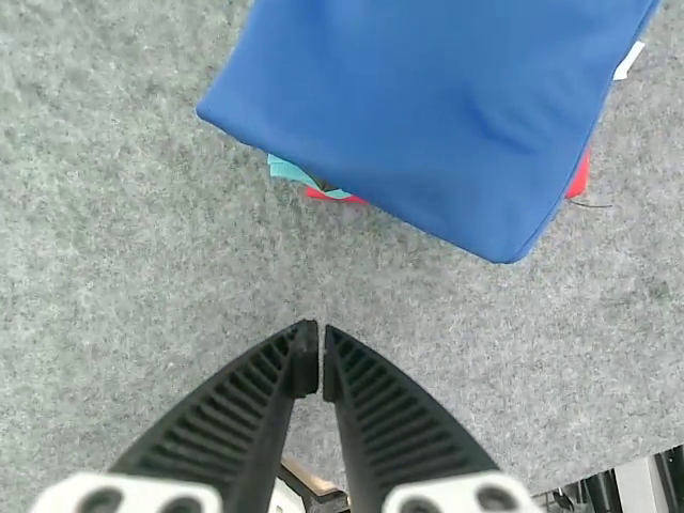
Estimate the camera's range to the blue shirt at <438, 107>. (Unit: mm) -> Somewhere near 187 mm.
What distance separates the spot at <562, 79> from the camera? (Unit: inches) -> The camera is 7.2 in from the spot at <562, 79>.
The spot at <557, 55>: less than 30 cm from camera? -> yep
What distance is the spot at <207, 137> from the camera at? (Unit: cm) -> The camera is 24.4 cm from the spot at <207, 137>.
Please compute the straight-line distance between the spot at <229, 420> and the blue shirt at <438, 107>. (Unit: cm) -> Estimated: 14.2 cm.
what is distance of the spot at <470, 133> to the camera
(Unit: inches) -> It's about 7.4 in away.
